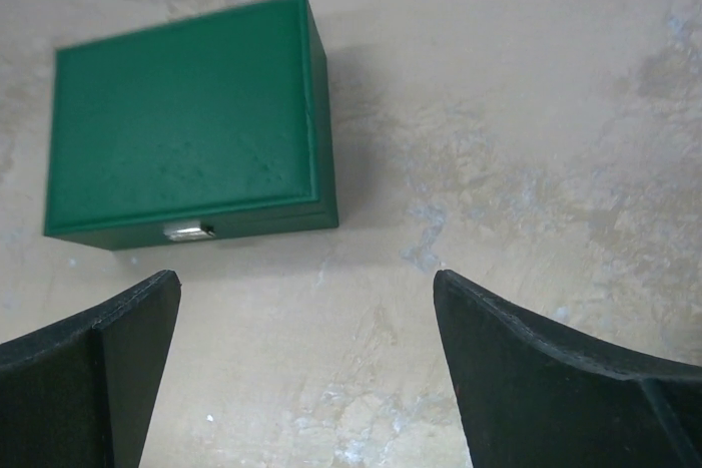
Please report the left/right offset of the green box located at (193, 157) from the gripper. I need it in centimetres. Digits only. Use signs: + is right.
-8.5
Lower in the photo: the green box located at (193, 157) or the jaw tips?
the jaw tips
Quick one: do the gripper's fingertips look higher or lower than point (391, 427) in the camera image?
higher
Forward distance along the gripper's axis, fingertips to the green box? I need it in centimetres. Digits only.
16.7
